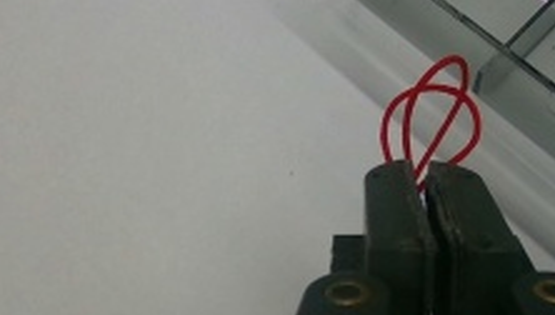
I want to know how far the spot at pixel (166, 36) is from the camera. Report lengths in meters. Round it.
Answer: 0.21 meters.
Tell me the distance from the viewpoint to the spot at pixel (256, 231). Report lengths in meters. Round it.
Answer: 0.18 meters.
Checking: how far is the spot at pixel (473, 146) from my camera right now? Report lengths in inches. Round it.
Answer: 6 inches.
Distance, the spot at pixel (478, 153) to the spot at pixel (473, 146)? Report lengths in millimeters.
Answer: 4 millimeters.
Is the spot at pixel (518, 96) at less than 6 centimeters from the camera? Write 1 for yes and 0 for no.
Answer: 0
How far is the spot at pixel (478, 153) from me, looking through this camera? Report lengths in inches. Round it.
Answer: 7 inches.
